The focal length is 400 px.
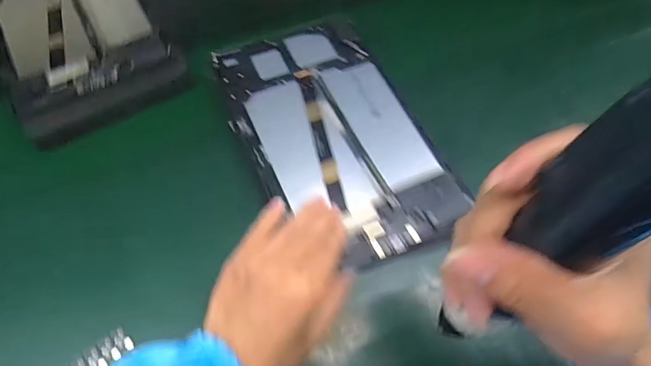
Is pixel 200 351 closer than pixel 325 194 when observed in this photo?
Yes

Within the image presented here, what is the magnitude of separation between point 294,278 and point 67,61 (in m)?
0.326

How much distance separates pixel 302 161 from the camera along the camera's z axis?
338 mm

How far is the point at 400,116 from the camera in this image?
360mm

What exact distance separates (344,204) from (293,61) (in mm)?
155

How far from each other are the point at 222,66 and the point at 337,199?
172 mm

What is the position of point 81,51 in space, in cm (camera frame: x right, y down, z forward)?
(-24.1, -13.0, 39.3)

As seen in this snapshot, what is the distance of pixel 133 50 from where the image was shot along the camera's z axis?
1.280ft

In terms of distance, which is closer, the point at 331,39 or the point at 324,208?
the point at 324,208

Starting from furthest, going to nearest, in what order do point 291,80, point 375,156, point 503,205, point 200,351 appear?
point 291,80 > point 375,156 > point 200,351 > point 503,205

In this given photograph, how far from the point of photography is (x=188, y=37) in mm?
418

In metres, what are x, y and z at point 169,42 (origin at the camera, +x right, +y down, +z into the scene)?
(-0.158, -0.143, 0.405)

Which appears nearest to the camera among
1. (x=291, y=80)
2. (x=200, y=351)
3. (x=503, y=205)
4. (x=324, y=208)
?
(x=503, y=205)

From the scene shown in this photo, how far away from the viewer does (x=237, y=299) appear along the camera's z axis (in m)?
0.245

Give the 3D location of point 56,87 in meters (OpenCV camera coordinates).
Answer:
(-0.253, -0.090, 0.374)

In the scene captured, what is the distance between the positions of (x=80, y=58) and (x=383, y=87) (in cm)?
29.6

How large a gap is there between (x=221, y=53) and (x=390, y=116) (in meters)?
0.176

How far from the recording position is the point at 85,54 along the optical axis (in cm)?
38.9

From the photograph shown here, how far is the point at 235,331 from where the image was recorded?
0.239 metres

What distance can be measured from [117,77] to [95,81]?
2.0cm

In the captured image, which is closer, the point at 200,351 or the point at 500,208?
the point at 500,208

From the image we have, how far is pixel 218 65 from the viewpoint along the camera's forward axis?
1.234ft

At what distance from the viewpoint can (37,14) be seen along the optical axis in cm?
42.0
